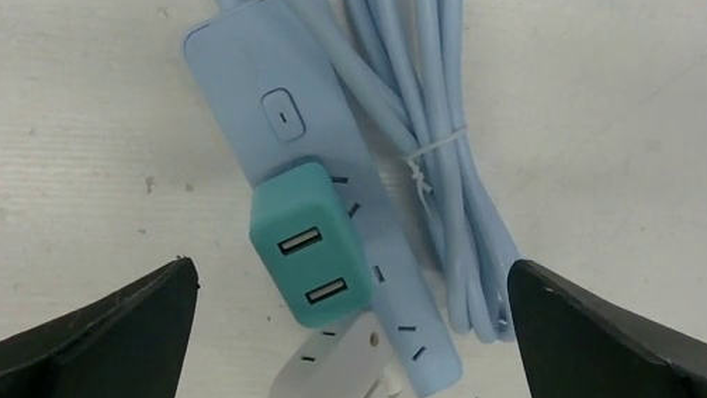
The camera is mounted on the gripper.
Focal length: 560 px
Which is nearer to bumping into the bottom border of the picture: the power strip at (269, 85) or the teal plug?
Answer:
The teal plug.
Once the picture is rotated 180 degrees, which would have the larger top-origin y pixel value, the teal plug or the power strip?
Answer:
The power strip.
